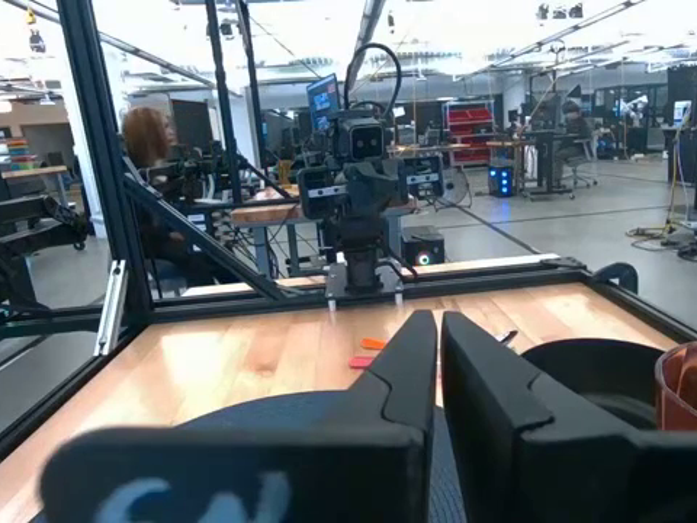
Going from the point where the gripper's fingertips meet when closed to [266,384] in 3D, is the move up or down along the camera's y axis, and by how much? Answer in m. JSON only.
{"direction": "down", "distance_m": 0.137}

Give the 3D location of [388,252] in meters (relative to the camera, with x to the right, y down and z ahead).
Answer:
(0.072, -0.016, 0.821)

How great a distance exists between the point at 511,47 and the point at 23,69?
15.225ft

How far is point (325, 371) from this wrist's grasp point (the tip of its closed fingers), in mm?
534

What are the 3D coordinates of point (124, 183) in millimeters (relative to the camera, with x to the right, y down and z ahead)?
(-361, -126, 797)

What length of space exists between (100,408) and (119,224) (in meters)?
0.331

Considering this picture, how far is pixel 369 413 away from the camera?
0.062m

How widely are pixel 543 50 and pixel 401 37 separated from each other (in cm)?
157.3

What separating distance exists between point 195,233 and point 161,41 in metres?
4.431

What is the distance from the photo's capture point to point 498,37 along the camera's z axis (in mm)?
4809

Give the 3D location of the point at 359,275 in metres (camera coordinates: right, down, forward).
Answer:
(0.021, 0.024, 0.816)

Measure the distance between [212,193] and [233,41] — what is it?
191.9cm

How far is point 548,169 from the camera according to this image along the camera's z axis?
5.007m

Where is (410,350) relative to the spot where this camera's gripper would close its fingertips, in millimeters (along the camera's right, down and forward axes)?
(-10, -3, -26)

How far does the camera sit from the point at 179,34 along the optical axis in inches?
178.98

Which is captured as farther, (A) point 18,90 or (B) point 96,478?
(A) point 18,90

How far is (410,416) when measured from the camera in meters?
0.061

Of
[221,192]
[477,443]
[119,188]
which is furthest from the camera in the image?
[221,192]

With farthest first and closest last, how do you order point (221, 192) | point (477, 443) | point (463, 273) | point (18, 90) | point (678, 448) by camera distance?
point (18, 90)
point (221, 192)
point (463, 273)
point (477, 443)
point (678, 448)

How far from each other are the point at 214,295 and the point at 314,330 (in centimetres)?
25.7

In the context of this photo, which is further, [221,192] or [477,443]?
[221,192]

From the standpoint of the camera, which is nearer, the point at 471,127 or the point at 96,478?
the point at 96,478

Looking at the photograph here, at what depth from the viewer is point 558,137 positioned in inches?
194.29

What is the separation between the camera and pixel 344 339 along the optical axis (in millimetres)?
718

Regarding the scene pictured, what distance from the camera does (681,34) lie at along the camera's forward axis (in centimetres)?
433.8

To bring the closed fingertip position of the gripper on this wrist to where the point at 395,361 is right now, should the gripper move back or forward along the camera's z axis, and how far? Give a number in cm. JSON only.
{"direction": "back", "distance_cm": 3.0}

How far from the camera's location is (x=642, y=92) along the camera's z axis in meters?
4.752
